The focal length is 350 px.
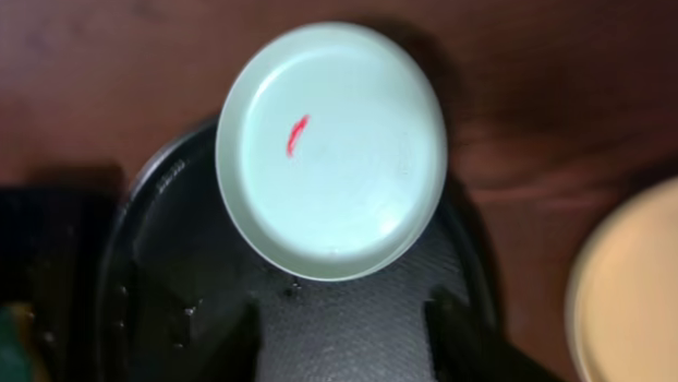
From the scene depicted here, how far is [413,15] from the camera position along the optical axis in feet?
0.914

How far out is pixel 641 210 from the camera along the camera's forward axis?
8.10 inches

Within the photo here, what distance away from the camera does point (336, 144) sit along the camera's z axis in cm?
27.3

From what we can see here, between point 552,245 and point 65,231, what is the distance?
423 mm

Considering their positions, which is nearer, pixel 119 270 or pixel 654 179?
pixel 654 179

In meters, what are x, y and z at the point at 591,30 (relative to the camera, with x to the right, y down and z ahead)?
(0.171, -0.109, 0.238)

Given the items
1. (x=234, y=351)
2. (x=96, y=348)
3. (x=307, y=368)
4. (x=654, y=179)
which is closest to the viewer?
(x=234, y=351)

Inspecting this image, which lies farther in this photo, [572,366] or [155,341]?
[155,341]

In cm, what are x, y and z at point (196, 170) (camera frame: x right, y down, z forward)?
(-13.2, -1.9, 32.6)

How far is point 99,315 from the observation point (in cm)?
34.0

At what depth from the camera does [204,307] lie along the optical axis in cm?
31.1

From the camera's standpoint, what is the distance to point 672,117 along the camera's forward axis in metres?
0.219

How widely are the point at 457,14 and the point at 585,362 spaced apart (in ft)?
0.817

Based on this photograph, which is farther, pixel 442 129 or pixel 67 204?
pixel 67 204

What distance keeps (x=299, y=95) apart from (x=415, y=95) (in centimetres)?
9.1

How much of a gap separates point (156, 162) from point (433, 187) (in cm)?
25.3

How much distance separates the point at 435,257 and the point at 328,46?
0.169 meters

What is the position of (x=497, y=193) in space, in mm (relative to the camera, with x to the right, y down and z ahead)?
(110, 2, 246)

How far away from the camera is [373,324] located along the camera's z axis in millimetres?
263

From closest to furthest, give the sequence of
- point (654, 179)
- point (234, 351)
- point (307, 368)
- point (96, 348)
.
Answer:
point (234, 351), point (654, 179), point (307, 368), point (96, 348)

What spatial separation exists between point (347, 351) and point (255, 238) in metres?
0.113

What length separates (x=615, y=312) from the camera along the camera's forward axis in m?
0.211

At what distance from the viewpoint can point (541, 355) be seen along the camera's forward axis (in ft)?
0.751
